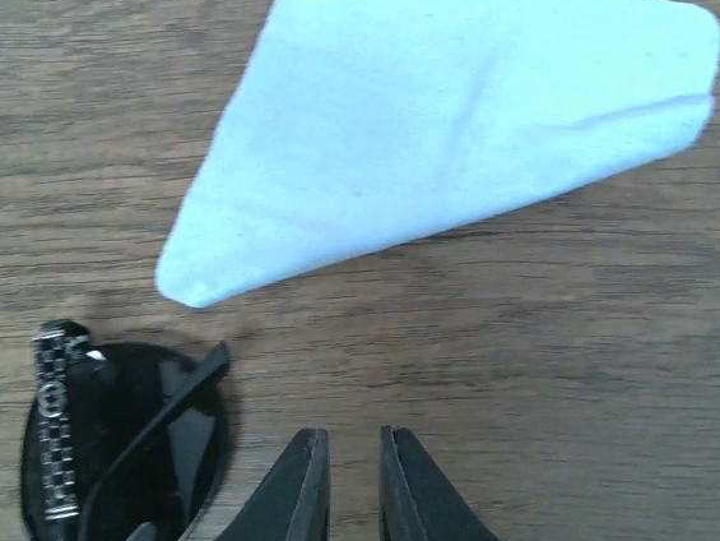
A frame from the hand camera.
<question>Nearer to camera: the point at (705, 19), or the point at (472, 459)? Use a full sentence.</question>
<answer>Of the point at (705, 19) and the point at (472, 459), the camera is closer to the point at (472, 459).</answer>
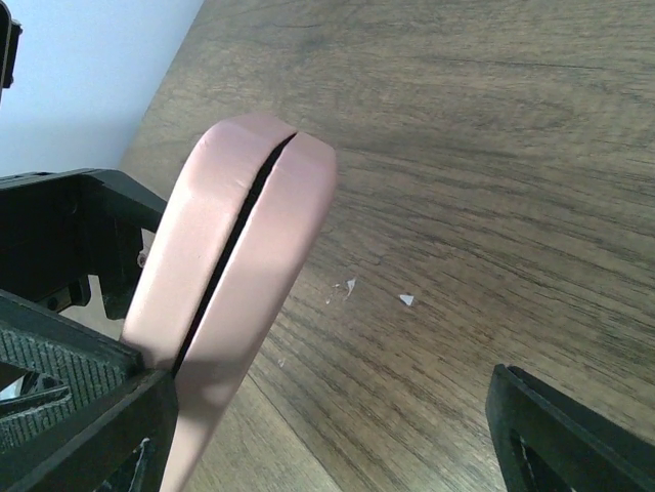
<question>Nearer to camera: the point at (79, 341), or the point at (654, 201)? Use a full sentence.</question>
<answer>Of the point at (79, 341) and the point at (654, 201), the camera is closer to the point at (79, 341).</answer>
